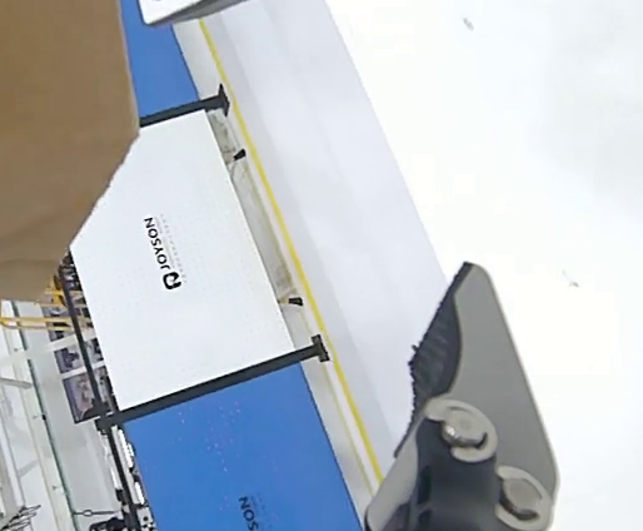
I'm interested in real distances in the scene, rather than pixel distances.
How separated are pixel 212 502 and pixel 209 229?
4.305 ft

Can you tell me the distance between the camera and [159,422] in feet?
9.10

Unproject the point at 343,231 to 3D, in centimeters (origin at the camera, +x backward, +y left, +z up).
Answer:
(-238.8, -7.9, 13.1)

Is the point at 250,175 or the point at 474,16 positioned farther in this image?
the point at 250,175

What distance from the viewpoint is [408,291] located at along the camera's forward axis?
81.87 inches

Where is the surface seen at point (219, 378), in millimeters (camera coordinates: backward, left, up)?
(-2927, 485, -555)

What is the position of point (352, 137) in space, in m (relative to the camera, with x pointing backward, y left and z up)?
(-2.072, -0.099, 0.424)

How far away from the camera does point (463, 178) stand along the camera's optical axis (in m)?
0.48

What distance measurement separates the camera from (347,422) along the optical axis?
3008 mm

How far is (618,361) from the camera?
0.41 metres

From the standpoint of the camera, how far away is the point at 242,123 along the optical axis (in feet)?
9.95

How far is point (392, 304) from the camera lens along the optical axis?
7.240 ft

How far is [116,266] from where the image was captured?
286.6 centimetres

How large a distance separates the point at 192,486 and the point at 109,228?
1.30m

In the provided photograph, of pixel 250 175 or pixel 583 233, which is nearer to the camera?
pixel 583 233

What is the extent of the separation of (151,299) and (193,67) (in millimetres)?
1305

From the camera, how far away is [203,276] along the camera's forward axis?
299.5 centimetres

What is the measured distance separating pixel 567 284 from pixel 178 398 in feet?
8.58

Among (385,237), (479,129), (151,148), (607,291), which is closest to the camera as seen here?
(607,291)

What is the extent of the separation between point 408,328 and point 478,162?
1739 mm

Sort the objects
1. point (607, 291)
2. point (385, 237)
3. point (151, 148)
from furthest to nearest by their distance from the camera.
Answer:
point (151, 148)
point (385, 237)
point (607, 291)

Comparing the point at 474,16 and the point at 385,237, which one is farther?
the point at 385,237

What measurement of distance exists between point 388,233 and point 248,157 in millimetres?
1287
